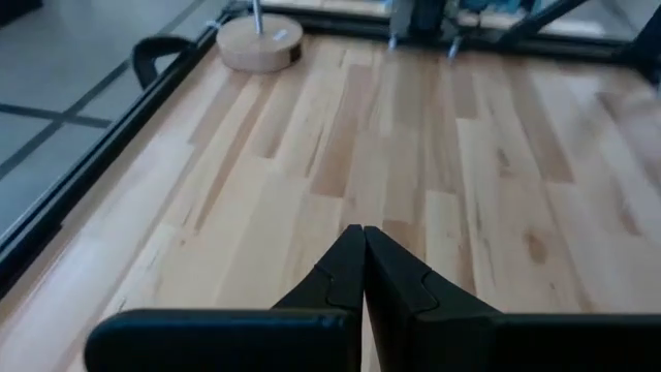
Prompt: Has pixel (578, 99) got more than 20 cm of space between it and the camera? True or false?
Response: True

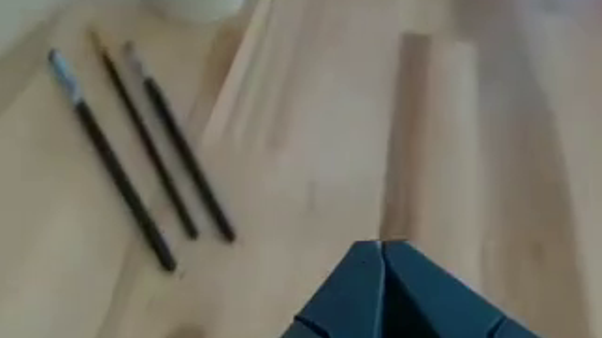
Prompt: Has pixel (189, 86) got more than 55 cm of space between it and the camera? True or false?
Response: False

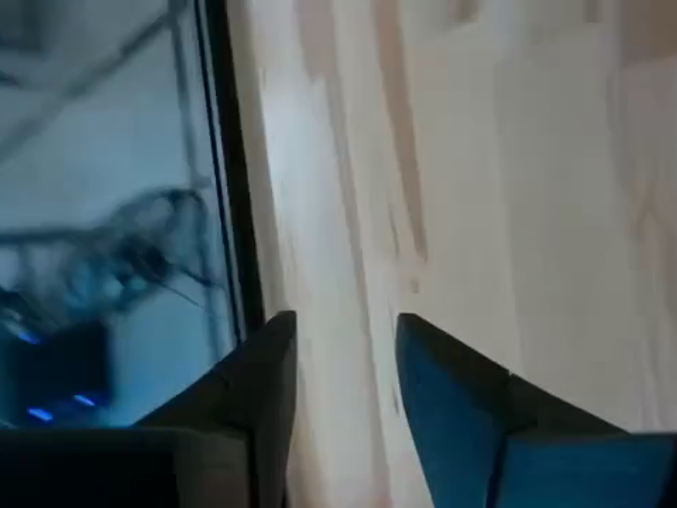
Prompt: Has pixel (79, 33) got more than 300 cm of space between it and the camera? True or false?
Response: False

